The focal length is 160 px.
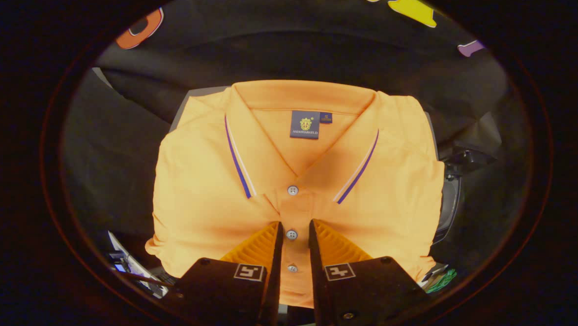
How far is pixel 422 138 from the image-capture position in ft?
0.465

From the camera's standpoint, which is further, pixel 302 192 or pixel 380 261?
pixel 302 192

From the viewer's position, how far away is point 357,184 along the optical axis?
12.9 cm

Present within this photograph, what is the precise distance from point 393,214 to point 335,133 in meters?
0.107

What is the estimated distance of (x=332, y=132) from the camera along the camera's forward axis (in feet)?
0.462

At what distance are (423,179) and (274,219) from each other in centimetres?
16.3

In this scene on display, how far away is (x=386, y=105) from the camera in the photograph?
6.06 inches

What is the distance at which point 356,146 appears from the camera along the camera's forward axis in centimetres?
12.9

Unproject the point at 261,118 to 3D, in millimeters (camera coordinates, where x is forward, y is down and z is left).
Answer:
(147, -49, 27)

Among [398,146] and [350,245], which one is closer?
[350,245]

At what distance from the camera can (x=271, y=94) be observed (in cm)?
13.8

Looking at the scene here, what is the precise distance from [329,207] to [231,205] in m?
0.085

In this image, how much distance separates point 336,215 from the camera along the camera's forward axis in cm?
12.4

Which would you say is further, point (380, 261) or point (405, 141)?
point (405, 141)

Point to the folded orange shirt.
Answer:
[299, 178]

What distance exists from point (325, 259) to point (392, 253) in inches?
3.76

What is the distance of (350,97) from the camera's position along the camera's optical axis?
13.1 cm

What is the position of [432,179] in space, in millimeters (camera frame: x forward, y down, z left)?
(125, 24, -165)
